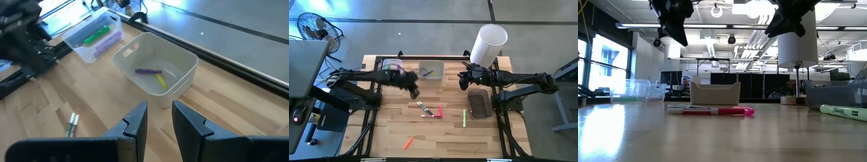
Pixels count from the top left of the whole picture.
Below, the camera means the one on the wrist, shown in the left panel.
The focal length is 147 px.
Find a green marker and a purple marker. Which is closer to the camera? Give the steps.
Green marker: at (97, 34), depth ≈ 60.7 cm
Purple marker: at (146, 71), depth ≈ 43.0 cm
Compare the depths: 43.0 < 60.7
Answer: purple marker
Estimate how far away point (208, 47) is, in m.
1.639
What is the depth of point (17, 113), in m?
0.461
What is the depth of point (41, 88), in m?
0.506
